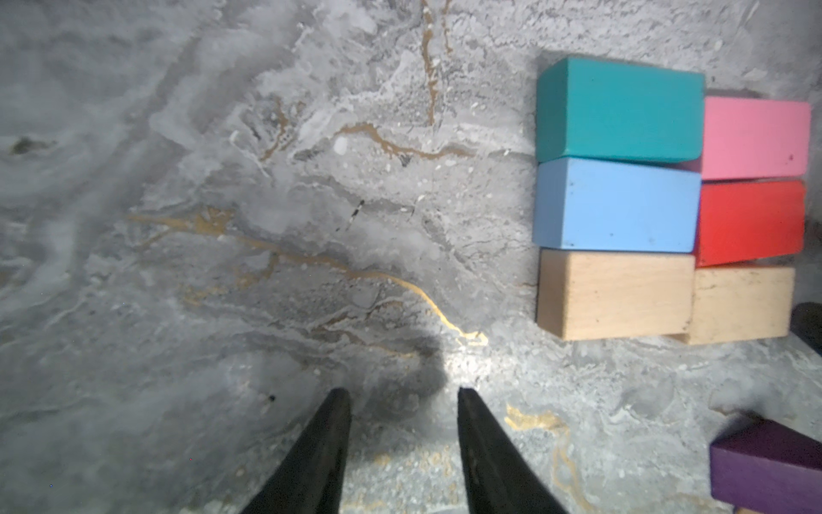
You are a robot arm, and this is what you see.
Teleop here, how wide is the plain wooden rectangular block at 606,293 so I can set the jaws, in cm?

2.9

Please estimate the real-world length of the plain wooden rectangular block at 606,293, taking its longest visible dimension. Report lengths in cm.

5.9

